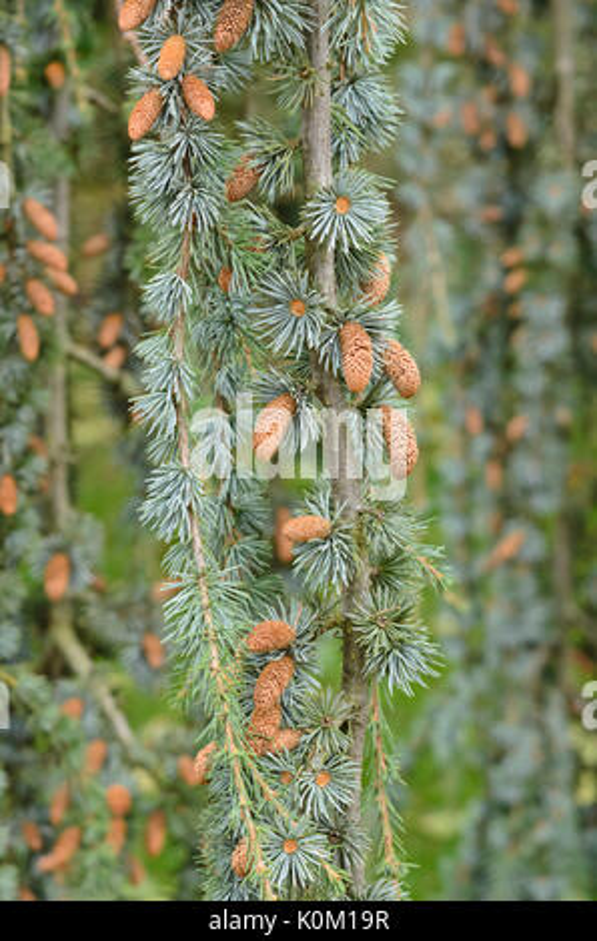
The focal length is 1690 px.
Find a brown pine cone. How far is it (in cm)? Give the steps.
Pixel: (399, 443)
Edges: (387, 405), (405, 477)
Apparent size = sqrt((405 - 387)**2 + (477 - 405)**2) = 74 px
Real size ~ 3.5 cm
Depth = focal length * real size / apparent size = 1690 * 3.5 / 74 = 79.9 cm
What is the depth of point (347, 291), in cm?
83.2
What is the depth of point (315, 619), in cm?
82.7
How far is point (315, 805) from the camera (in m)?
0.796
